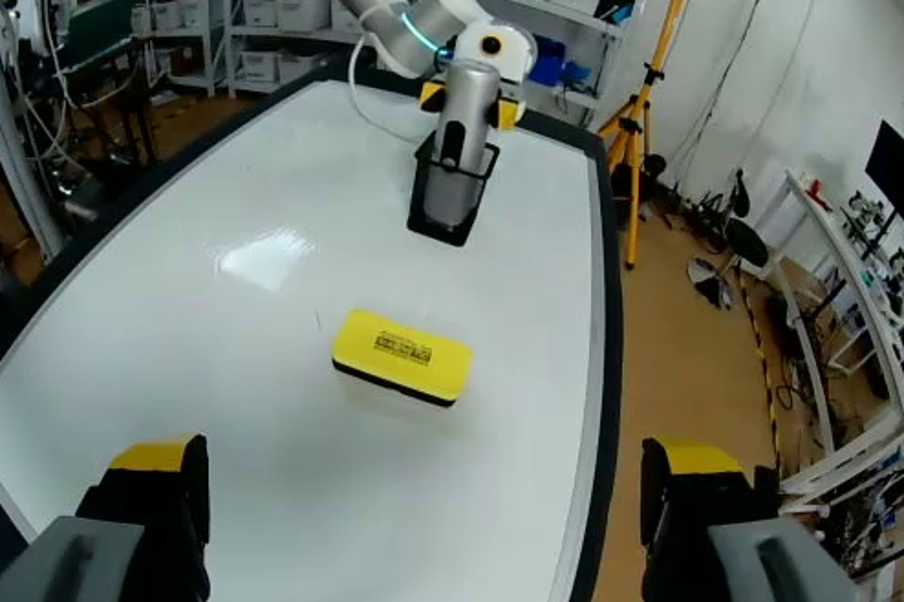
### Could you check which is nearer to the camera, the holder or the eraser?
The eraser

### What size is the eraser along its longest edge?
10.9 centimeters

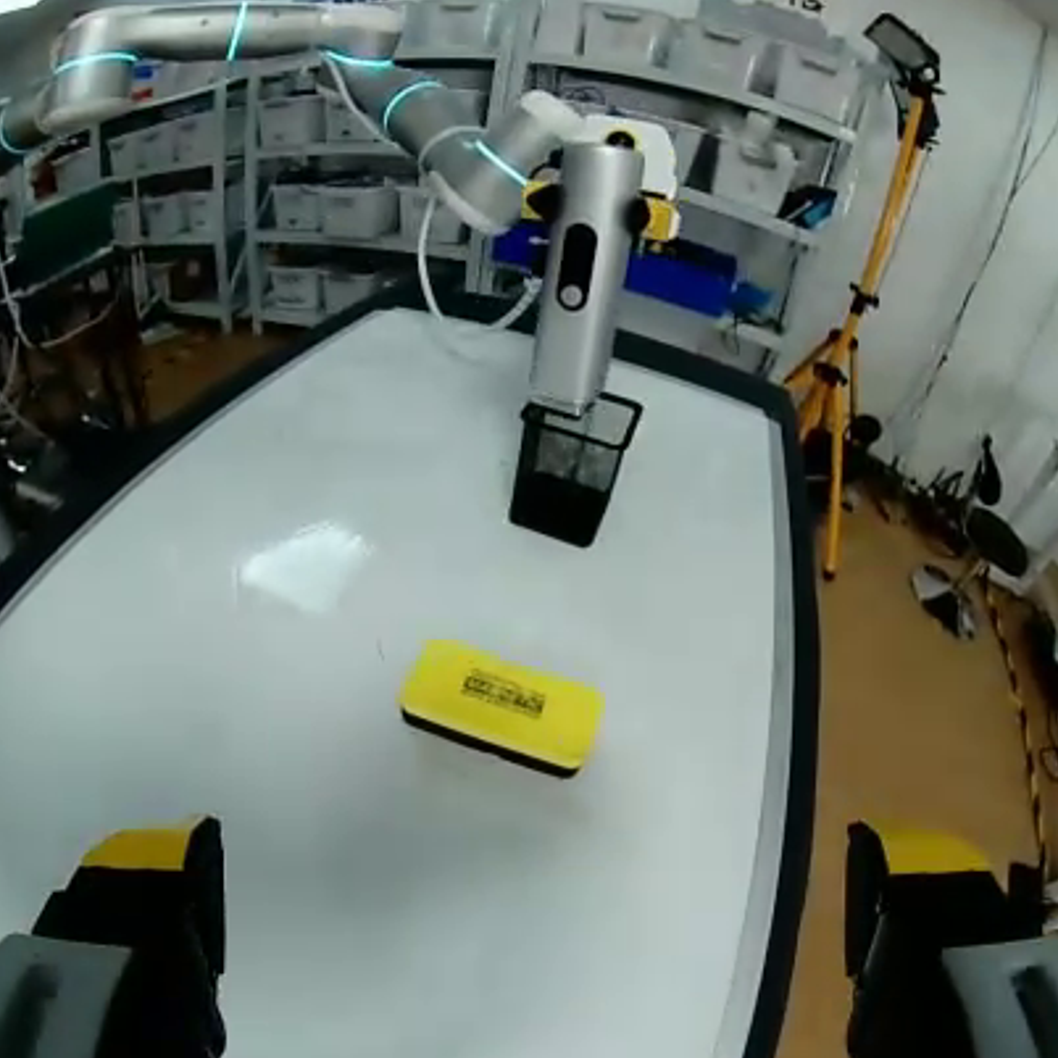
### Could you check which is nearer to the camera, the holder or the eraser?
The eraser

